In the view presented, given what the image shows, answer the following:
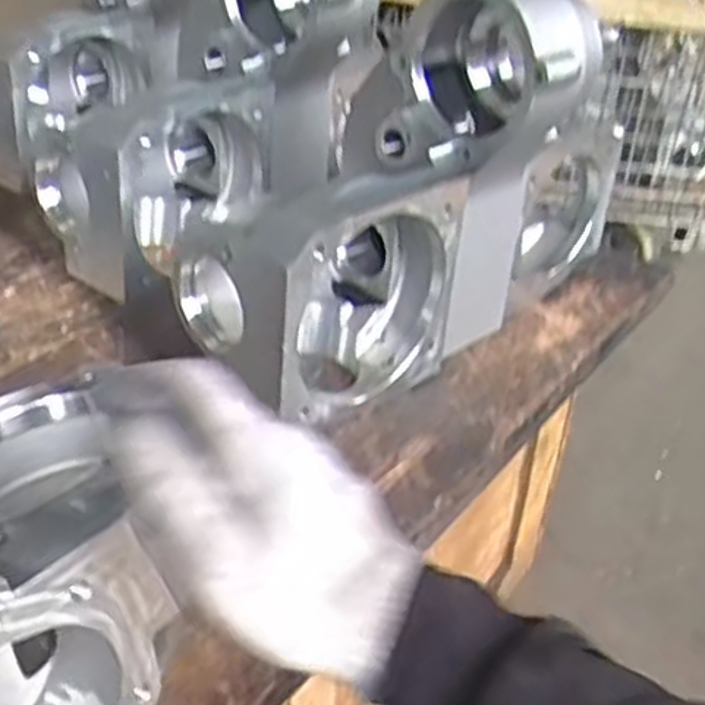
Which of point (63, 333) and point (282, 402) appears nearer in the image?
point (282, 402)

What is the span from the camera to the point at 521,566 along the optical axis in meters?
1.32

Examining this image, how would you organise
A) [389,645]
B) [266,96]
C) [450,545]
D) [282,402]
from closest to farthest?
[389,645], [282,402], [266,96], [450,545]

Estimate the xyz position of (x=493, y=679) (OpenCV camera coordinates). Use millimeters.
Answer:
(50, 115, 345)

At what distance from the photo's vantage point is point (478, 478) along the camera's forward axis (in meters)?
0.75

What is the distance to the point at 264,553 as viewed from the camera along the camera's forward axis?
0.34 metres

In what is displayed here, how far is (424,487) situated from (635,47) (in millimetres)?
1600

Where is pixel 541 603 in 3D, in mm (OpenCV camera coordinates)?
(263, 349, 1362)

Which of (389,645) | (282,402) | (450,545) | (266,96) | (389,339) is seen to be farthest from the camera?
(450,545)

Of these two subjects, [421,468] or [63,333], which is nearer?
[421,468]

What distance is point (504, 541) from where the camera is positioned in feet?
3.97

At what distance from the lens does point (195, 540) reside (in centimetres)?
34.7

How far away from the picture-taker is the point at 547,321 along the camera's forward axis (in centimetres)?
94.7

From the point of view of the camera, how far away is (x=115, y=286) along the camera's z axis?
88.0 centimetres

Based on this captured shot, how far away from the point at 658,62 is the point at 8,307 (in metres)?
1.62

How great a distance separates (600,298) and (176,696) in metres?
0.63

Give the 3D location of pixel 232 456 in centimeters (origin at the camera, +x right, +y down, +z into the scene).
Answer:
(-4.5, 3.9, 36.3)

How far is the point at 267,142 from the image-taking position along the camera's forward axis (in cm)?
94.2

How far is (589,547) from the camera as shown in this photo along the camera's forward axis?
4.868ft

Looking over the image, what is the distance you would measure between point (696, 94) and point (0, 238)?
1.61 meters

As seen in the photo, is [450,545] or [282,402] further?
[450,545]

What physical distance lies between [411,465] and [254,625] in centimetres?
41.0

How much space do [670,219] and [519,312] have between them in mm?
1206
